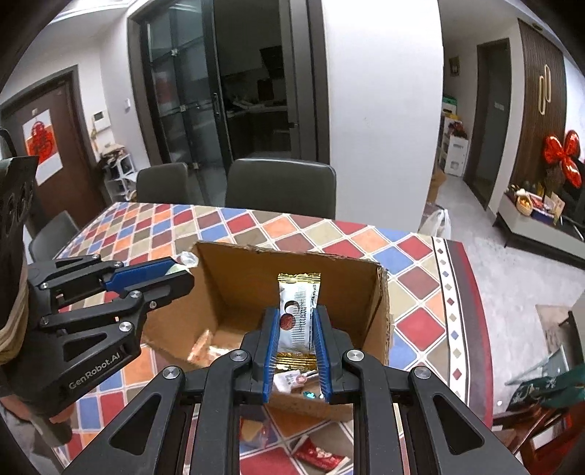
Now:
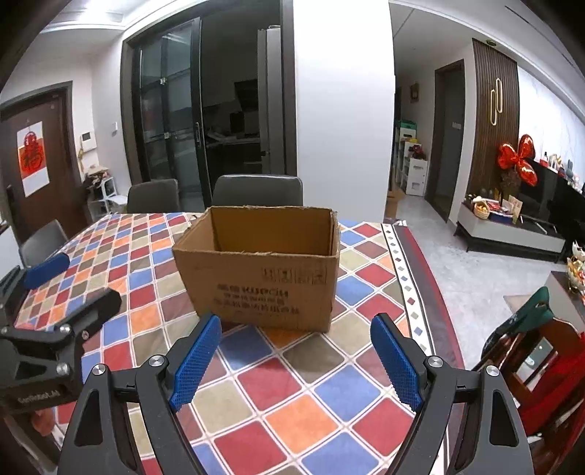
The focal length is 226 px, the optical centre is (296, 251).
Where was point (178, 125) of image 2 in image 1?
[198, 96]
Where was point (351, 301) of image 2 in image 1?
hidden
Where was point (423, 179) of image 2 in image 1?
[462, 159]
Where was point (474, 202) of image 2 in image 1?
[518, 195]
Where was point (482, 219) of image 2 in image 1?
[524, 215]
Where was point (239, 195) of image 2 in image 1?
[258, 184]
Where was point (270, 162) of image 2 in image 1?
[300, 134]
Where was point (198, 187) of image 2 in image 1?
[220, 160]
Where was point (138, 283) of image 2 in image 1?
hidden
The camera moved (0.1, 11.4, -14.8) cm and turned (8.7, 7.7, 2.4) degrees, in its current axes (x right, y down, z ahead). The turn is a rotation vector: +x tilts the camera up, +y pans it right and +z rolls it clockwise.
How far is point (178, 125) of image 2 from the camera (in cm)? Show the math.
Same point in image 1: (198, 96)
Lens distortion: too large to triangulate
Depth by eye ≈ 141.0 cm
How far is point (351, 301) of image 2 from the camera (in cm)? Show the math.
Same point in image 1: hidden, so can't triangulate
Depth by eye ≈ 40.1 cm
